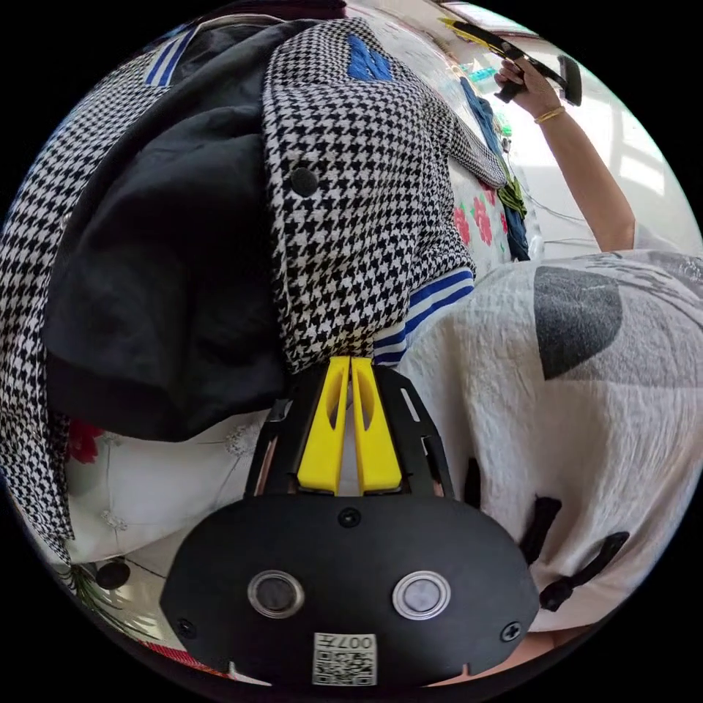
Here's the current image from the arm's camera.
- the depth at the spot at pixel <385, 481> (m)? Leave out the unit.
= 0.061
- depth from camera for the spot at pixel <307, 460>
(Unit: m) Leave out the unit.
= 0.066
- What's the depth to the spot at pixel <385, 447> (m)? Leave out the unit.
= 0.071
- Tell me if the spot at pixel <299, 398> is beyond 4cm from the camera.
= yes
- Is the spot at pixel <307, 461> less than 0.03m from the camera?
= no
